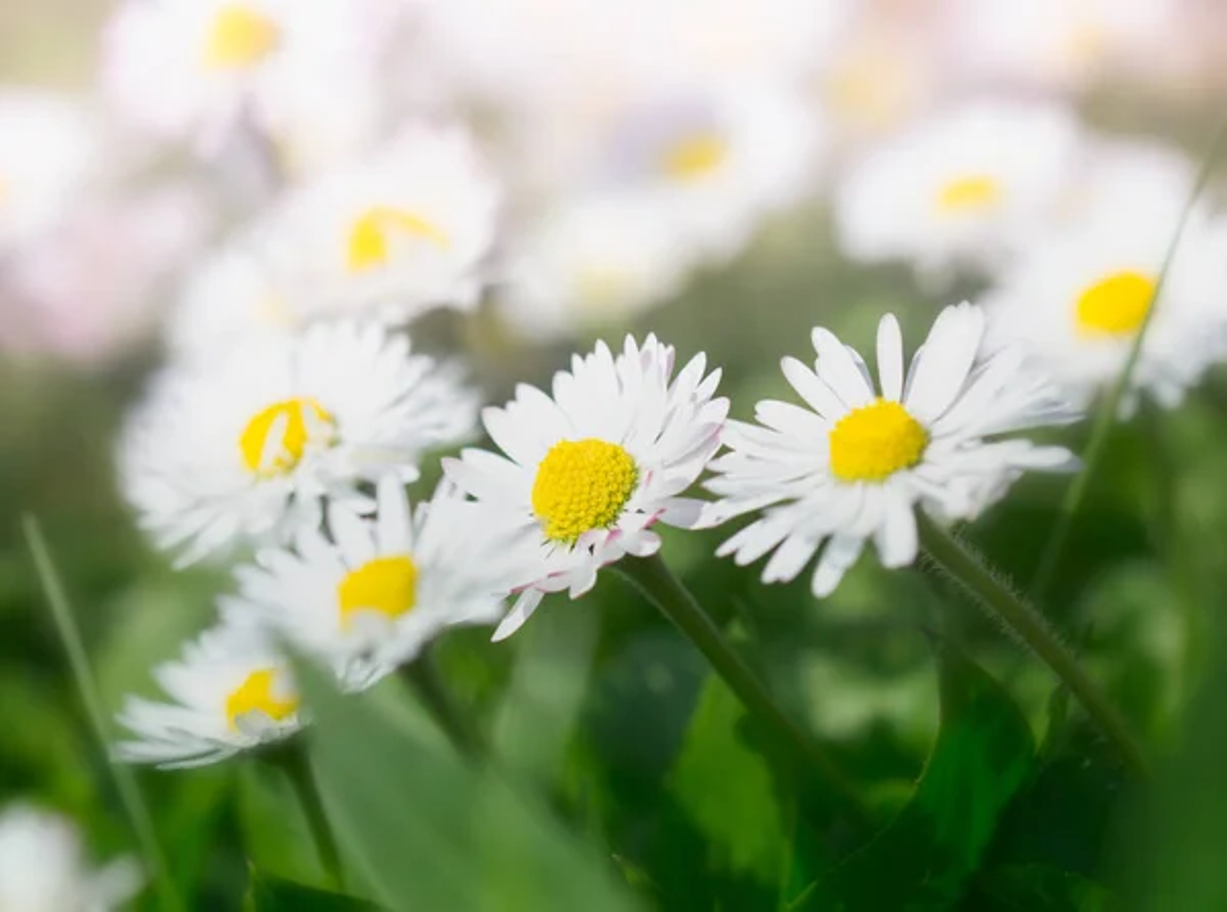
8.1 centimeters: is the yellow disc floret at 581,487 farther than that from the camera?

yes

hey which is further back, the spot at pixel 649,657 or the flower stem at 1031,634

the spot at pixel 649,657

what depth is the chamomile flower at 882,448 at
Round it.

17 centimeters

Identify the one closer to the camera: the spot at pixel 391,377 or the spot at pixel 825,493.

the spot at pixel 825,493

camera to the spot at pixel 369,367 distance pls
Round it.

21 centimeters

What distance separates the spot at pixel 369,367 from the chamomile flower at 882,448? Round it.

6 centimeters

